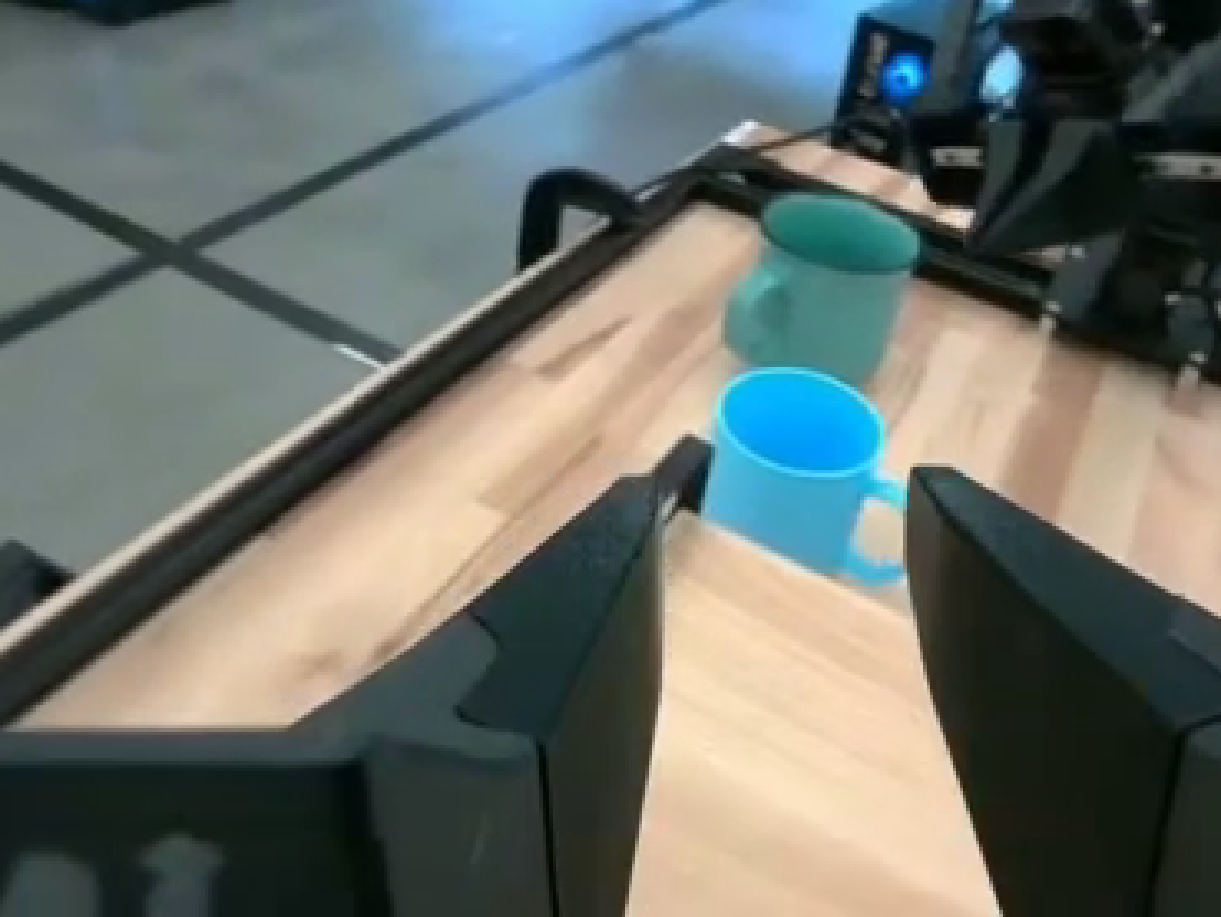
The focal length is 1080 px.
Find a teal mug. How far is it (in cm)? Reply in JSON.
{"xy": [822, 292], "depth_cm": 67.6}
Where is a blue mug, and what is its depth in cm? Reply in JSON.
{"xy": [799, 425], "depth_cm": 57.7}
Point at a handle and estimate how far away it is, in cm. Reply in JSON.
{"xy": [881, 488], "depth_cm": 53.4}
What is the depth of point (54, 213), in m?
2.314
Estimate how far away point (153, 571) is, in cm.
50.3
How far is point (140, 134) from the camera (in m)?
2.672
